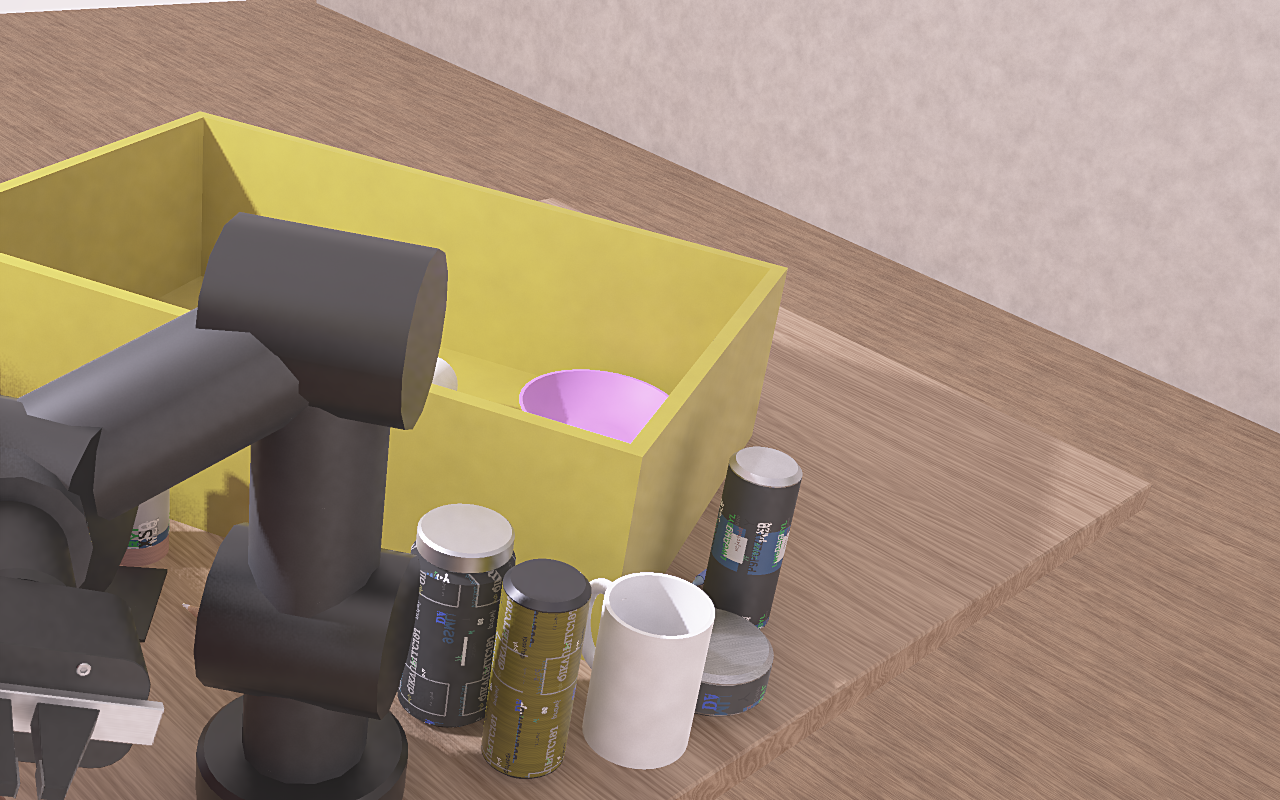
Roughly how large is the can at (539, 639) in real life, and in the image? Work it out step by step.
Real size: about 14.0 cm
Edges: (519, 778), (551, 559)
Size in the image = sqrt((551 - 519)^2 + (778 - 559)^2) = 221 px
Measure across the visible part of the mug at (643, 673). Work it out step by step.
Real size: about 12.3 cm
Edges: (632, 767), (655, 573)
Size in the image = sqrt((655 - 632)^2 + (767 - 573)^2) = 195 px
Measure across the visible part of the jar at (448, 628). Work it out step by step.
Real size: about 14.3 cm
Edges: (429, 723), (473, 505)
Size in the image = sqrt((473 - 429)^2 + (723 - 505)^2) = 222 px
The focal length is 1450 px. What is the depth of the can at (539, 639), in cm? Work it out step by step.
Depth = focal length * real size / size in the image = 1450 * 14.0 / 221 = 91.9 cm
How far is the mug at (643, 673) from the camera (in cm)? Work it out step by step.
Depth = focal length * real size / size in the image = 1450 * 12.3 / 195 = 91.5 cm
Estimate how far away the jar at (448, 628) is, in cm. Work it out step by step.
Depth = focal length * real size / size in the image = 1450 * 14.3 / 222 = 93.4 cm
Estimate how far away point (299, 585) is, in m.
0.755
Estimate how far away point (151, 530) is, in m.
1.025
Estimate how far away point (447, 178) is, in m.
1.354
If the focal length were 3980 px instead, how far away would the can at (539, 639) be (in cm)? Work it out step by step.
Depth = focal length * real size / size in the image = 3980 * 14.0 / 221 = 252.1 cm
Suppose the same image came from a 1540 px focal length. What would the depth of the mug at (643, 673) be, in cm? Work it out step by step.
Depth = focal length * real size / size in the image = 1540 * 12.3 / 195 = 97.1 cm
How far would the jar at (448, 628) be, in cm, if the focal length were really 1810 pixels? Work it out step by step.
Depth = focal length * real size / size in the image = 1810 * 14.3 / 222 = 116.6 cm
